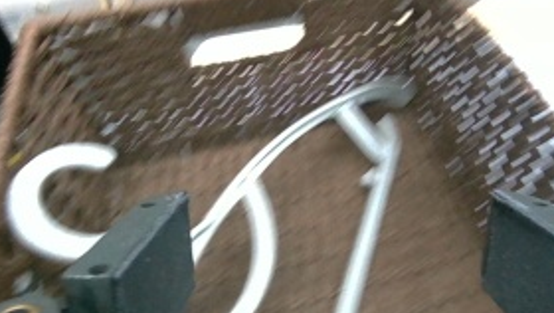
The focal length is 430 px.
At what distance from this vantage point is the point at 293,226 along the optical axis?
0.967 feet

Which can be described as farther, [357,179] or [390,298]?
[357,179]

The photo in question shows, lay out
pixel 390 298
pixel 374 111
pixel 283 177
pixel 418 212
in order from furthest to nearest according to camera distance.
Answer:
1. pixel 374 111
2. pixel 283 177
3. pixel 418 212
4. pixel 390 298

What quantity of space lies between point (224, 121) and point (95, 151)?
13.0 cm

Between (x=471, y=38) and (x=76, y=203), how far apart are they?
0.835ft

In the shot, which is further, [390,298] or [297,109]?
[297,109]

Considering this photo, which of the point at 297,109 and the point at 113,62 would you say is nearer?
the point at 113,62

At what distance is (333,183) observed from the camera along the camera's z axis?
31.7cm

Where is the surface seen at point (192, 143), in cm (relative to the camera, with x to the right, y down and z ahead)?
(-6.7, -1.0, 35.1)

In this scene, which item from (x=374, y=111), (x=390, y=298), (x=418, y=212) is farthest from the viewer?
(x=374, y=111)

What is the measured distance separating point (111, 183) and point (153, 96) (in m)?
0.073

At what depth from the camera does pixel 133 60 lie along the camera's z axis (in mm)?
300

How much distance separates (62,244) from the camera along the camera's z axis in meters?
0.196

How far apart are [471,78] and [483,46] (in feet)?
0.074

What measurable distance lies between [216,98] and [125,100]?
65mm

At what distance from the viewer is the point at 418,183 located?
12.23 inches

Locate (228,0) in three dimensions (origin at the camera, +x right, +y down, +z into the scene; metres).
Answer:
(-0.031, -0.100, 0.286)

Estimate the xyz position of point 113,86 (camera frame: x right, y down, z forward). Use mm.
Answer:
(-113, -49, 309)

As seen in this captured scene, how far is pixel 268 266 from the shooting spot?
0.246 m

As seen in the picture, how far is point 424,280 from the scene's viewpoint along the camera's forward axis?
0.261 meters

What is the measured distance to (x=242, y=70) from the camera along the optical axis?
0.323 m

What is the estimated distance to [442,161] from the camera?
31.4cm

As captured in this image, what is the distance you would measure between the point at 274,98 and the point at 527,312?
0.280 m
